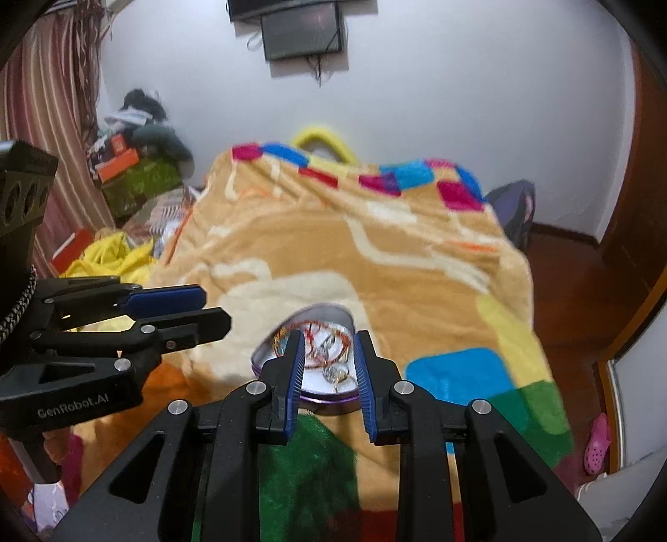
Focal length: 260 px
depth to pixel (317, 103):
44.8 inches.
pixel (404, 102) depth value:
40.9 inches.
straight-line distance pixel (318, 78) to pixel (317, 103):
5.7 inches.
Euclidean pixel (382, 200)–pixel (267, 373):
23.2 inches.
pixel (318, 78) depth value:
40.8 inches.
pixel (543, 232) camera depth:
50.2 inches.
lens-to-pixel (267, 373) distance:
3.6 inches.
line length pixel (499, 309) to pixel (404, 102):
48.1 inches.
